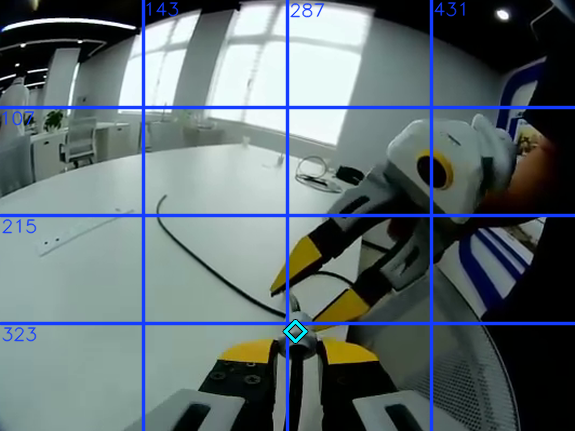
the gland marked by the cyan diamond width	2.0 centimetres
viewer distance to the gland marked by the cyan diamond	11.4 centimetres
